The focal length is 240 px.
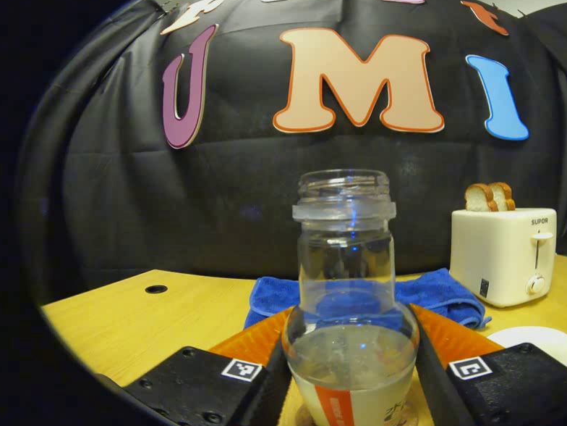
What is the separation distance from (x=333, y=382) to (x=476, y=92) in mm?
666

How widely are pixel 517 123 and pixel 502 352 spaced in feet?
1.994

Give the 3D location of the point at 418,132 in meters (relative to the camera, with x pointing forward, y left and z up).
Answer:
(0.396, -0.271, 0.197)

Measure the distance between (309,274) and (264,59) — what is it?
1.876 feet

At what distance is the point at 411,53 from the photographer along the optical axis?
36.5 cm

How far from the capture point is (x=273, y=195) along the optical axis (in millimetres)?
479

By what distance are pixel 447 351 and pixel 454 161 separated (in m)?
0.486

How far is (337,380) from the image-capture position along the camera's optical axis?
0.075 m

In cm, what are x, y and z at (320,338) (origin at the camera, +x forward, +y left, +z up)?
(8.4, -1.2, -6.0)

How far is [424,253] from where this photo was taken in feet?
1.379

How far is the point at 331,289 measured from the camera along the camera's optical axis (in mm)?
88

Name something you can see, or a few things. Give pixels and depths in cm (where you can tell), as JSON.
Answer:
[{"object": "water bottle", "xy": [348, 298]}, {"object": "wooden table", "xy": [109, 320]}, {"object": "cream toaster", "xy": [504, 255], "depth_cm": 19.0}, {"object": "white saucer", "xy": [539, 342]}, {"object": "blue towel", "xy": [449, 295], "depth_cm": 22.3}]

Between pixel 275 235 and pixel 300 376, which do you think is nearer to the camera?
pixel 300 376

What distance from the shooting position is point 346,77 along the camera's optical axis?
16.02 inches

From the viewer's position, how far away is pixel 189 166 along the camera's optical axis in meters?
0.518

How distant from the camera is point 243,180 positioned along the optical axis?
48.9 centimetres

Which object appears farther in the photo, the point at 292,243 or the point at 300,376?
the point at 292,243
